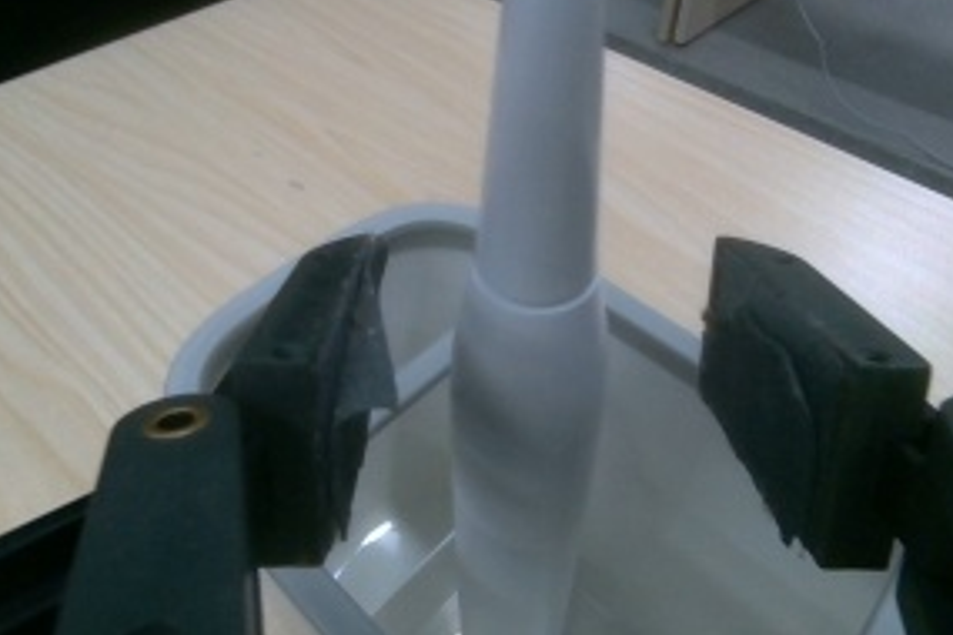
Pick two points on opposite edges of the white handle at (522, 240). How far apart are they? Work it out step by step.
True size ~ 1.4 cm
Opposite edges: (477, 240), (597, 241)
Apparent size = sqrt((597 - 477)**2 + (241 - 240)**2) = 120 px
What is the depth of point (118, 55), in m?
0.43
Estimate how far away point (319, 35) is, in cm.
44.6
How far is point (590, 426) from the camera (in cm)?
9.7
